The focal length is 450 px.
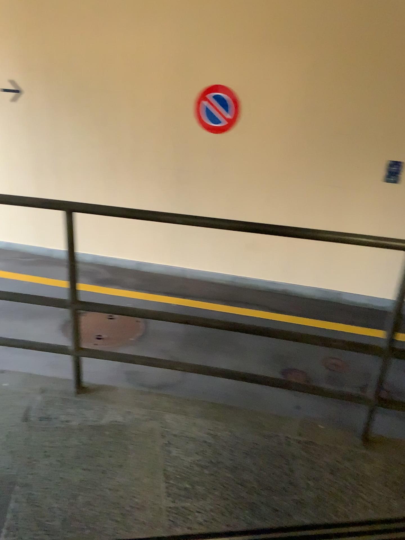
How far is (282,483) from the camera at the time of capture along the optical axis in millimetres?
1732

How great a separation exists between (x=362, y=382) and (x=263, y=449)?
2.13 m

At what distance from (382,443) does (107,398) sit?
1262 mm

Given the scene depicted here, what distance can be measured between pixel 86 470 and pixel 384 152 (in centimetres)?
417

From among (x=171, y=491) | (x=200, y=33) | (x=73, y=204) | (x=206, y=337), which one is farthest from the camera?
(x=200, y=33)

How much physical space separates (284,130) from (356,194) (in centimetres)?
104

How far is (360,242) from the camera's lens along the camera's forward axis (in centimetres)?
152

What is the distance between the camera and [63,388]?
2.15 m

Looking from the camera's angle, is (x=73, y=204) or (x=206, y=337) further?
(x=206, y=337)

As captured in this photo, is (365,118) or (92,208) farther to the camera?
(365,118)

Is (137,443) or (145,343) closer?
(137,443)

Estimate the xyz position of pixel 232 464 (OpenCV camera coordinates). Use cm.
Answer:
(12, 81, 180)

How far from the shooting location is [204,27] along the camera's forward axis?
4.62m

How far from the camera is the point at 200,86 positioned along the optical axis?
486 cm

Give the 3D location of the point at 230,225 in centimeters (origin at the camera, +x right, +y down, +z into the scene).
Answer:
(11, -15, 178)

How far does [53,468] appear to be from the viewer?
5.65 feet

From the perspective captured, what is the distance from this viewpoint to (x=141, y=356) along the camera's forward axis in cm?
197

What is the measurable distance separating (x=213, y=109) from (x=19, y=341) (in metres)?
3.75

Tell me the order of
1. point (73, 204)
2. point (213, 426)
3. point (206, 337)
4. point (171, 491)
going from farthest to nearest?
1. point (206, 337)
2. point (213, 426)
3. point (73, 204)
4. point (171, 491)

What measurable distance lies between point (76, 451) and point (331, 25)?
4315 millimetres

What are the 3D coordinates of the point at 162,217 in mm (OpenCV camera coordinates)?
(-158, -188, 1790)

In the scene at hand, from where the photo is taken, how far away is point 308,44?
439cm

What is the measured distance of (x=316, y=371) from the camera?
12.7 ft
